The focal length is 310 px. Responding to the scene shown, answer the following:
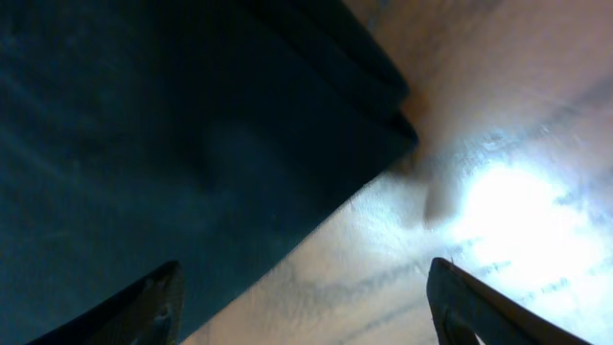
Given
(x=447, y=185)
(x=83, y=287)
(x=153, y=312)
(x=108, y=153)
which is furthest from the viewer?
(x=83, y=287)

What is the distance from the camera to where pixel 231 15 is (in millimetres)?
95

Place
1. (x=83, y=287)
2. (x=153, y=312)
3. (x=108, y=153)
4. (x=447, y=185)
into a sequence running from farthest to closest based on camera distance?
(x=83, y=287)
(x=108, y=153)
(x=447, y=185)
(x=153, y=312)

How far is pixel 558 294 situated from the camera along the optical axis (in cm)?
10.7

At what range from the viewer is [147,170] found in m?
0.13

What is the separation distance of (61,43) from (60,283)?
0.13 meters

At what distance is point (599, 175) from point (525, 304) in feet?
0.17

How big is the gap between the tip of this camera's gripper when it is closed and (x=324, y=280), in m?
0.04

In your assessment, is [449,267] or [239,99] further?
[239,99]

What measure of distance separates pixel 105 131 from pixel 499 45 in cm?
13.9

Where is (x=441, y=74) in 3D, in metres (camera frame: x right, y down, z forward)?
(0.039, -0.028, 0.088)

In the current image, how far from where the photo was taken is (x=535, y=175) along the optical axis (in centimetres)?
9.3

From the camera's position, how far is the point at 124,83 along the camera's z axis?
113 mm

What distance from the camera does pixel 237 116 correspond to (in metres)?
0.11

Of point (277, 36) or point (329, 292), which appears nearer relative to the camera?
point (277, 36)

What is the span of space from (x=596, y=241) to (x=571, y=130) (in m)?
0.04

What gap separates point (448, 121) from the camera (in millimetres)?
93

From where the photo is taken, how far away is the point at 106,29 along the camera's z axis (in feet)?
0.35

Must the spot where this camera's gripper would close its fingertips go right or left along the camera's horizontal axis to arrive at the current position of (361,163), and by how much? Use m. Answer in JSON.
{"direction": "right", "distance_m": 0.020}

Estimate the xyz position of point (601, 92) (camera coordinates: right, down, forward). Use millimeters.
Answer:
(78, -21, 81)

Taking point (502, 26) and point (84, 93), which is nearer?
point (502, 26)

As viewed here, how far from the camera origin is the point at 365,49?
0.296 ft

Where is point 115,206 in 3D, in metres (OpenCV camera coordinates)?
(-0.085, 0.016, 0.139)

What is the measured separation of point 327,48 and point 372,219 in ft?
0.20

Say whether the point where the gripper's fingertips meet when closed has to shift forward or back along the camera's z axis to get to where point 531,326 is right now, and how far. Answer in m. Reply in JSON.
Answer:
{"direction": "back", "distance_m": 0.035}

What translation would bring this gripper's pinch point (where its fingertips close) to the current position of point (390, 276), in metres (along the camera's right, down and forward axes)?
(0.034, 0.006, 0.025)

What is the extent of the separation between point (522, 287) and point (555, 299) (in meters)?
0.01
